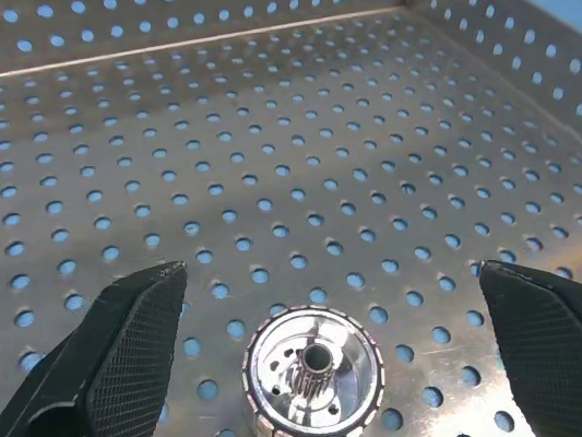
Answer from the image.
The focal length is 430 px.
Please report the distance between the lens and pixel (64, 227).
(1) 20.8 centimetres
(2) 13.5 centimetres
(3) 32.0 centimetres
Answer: 1
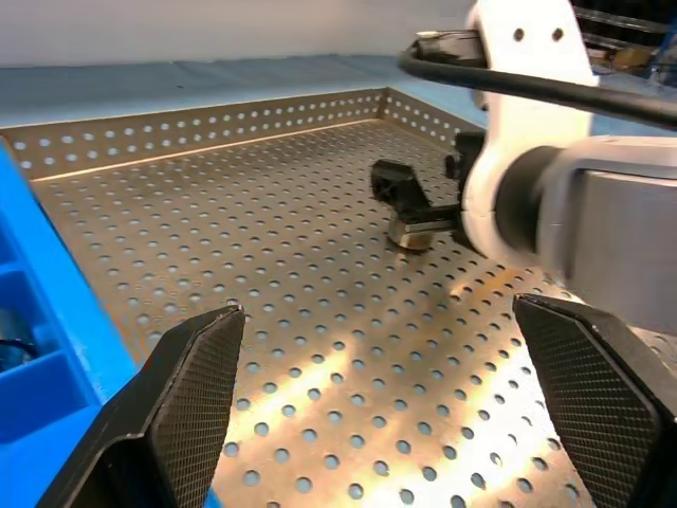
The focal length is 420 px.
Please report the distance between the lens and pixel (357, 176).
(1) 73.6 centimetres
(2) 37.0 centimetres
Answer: 2
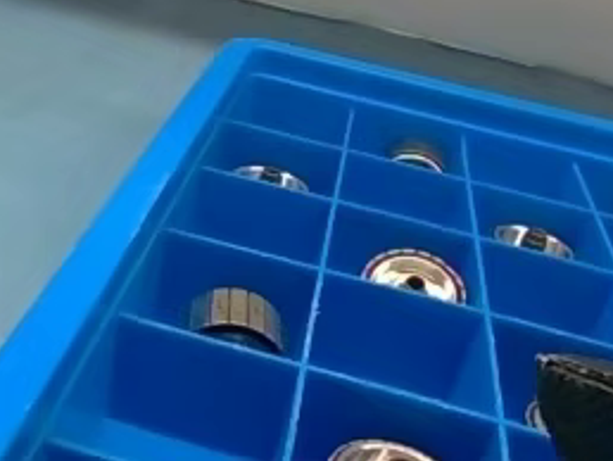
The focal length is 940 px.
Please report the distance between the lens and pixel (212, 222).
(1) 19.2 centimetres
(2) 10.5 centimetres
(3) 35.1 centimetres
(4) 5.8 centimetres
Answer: 3
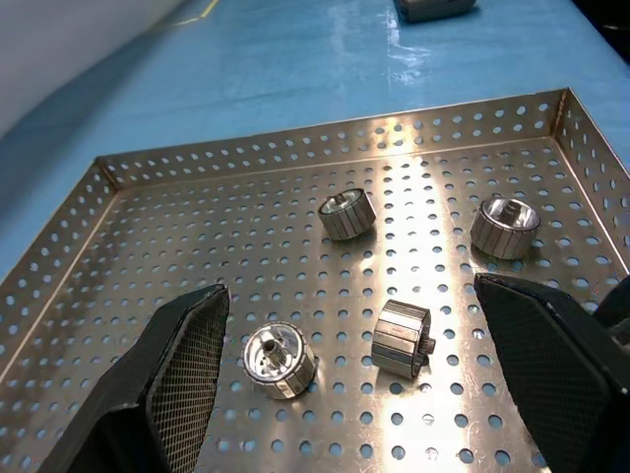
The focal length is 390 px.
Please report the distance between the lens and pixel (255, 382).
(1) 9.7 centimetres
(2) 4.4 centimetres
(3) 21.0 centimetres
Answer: 3
